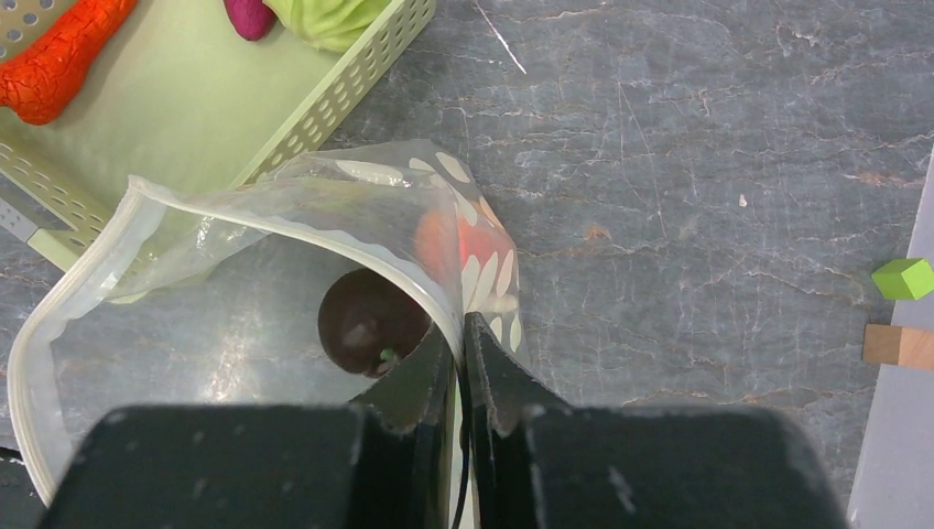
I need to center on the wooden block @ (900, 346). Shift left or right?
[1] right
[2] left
1
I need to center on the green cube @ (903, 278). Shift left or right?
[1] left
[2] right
2
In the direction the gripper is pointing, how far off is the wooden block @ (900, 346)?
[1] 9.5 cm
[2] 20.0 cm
1
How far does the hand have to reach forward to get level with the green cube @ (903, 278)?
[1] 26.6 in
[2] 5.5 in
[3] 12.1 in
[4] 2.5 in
2
